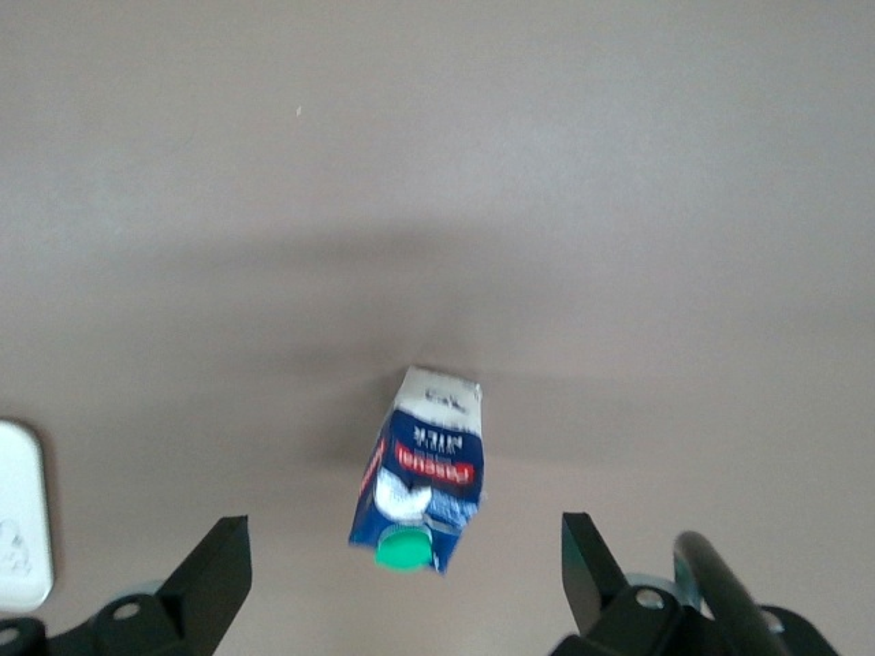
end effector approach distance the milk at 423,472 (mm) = 181
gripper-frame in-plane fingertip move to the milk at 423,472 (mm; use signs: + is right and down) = 1, 56
